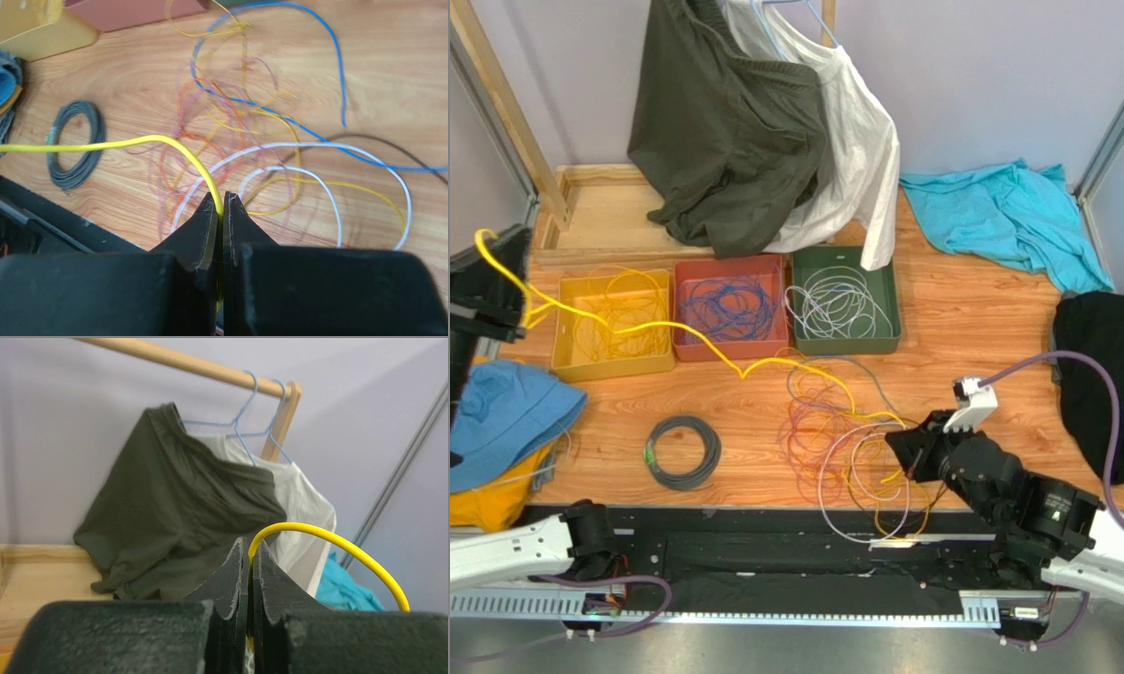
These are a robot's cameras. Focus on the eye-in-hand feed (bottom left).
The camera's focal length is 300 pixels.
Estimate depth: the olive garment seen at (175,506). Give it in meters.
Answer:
About 0.709 m.
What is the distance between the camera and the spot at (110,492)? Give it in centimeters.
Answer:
Close to 74.5 cm.
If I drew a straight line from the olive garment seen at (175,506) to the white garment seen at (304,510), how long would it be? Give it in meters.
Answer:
Just about 0.293 m.
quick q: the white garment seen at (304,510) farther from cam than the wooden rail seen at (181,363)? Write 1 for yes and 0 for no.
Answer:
1
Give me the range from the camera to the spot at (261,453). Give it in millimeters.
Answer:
The camera is 683 mm from the spot at (261,453).
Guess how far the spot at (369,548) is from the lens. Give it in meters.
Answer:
Looks like 1.086 m.
